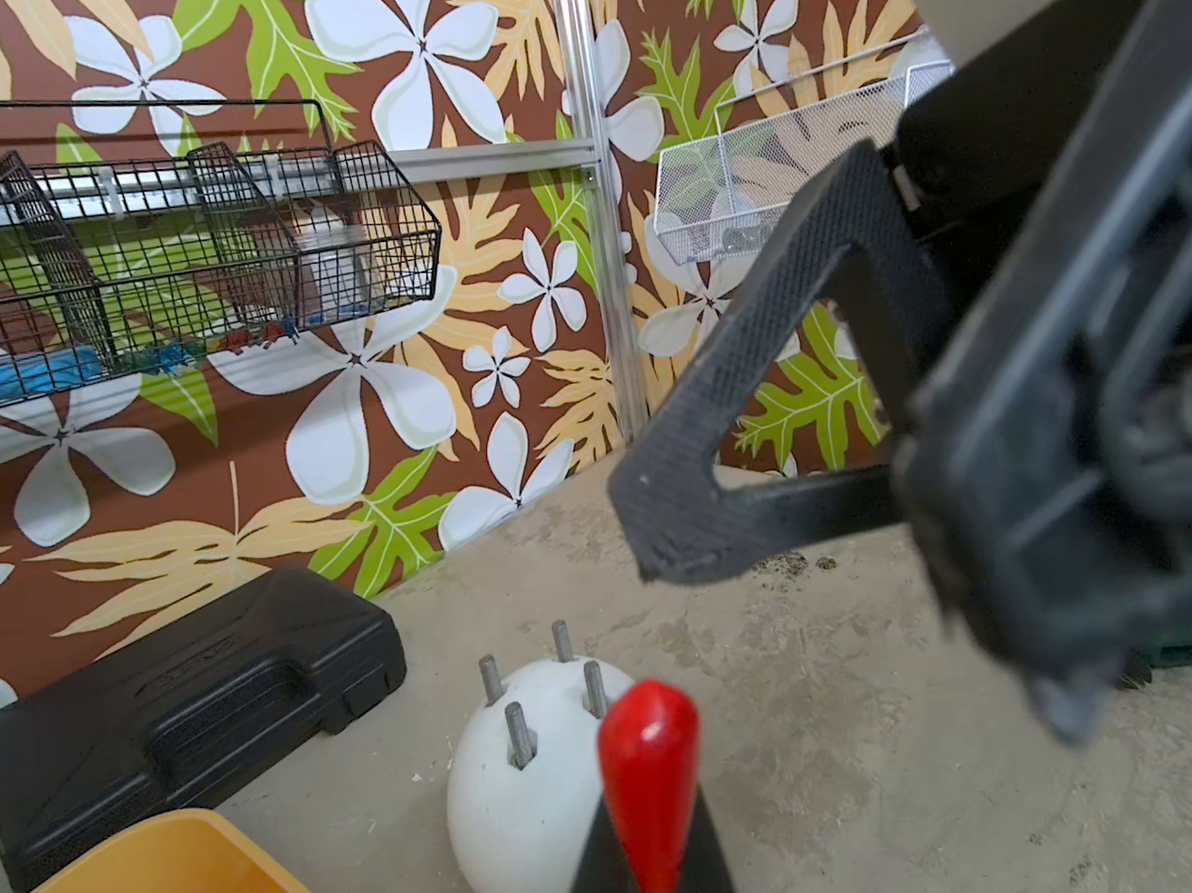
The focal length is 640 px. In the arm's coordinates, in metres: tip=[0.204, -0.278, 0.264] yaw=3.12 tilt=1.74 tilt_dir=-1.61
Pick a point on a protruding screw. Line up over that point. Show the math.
Protruding screw: at (513, 712)
Spot straight below the gripper: (656, 775)
Offset right in the image: about -0.081 m
Offset up in the image: about 0.161 m
Image right, in the arm's axes = (cos(yaw), sin(yaw)) = (cos(3.12), sin(3.12)) = (-1.000, 0.022)
Image up, in the arm's axes = (-sin(yaw), cos(yaw)) = (-0.022, -1.000)
Move = offset right * image right + offset up * image up = -0.081 * (-1.000, 0.022) + 0.161 * (-0.022, -1.000) = (0.077, -0.163) m
Goal = tip + move = (0.204, -0.278) + (0.077, -0.163) = (0.281, -0.441) m
Distance to move = sqrt(0.077^2 + (-0.163)^2) = 0.180 m
Already lined up (within 0.02 m)? 0.180 >= 0.02, so no
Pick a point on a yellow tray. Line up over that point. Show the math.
Yellow tray: at (180, 868)
Spot straight below the gripper: (656, 775)
Offset right in the image: about -0.288 m
Offset up in the image: about 0.185 m (measured parallel to the ground, though from here the point appears below the landing spot)
Image right, in the arm's axes = (cos(yaw), sin(yaw)) = (cos(3.12), sin(3.12)) = (-1.000, 0.022)
Image up, in the arm's axes = (-sin(yaw), cos(yaw)) = (-0.022, -1.000)
Move = offset right * image right + offset up * image up = -0.288 * (-1.000, 0.022) + 0.185 * (-0.022, -1.000) = (0.284, -0.191) m
Goal = tip + move = (0.204, -0.278) + (0.284, -0.191) = (0.488, -0.469) m
Distance to move = sqrt(0.284^2 + (-0.191)^2) = 0.342 m
Already lined up (within 0.02 m)? 0.342 >= 0.02, so no
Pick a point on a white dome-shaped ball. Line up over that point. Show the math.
White dome-shaped ball: at (520, 814)
Spot straight below the gripper: (656, 775)
Offset right in the image: about -0.081 m
Offset up in the image: about 0.144 m (measured parallel to the ground, though from here the point appears below the landing spot)
Image right, in the arm's axes = (cos(yaw), sin(yaw)) = (cos(3.12), sin(3.12)) = (-1.000, 0.022)
Image up, in the arm's axes = (-sin(yaw), cos(yaw)) = (-0.022, -1.000)
Move = offset right * image right + offset up * image up = -0.081 * (-1.000, 0.022) + 0.144 * (-0.022, -1.000) = (0.078, -0.146) m
Goal = tip + move = (0.204, -0.278) + (0.078, -0.146) = (0.282, -0.424) m
Distance to move = sqrt(0.078^2 + (-0.146)^2) = 0.166 m
Already lined up (within 0.02 m)? 0.166 >= 0.02, so no
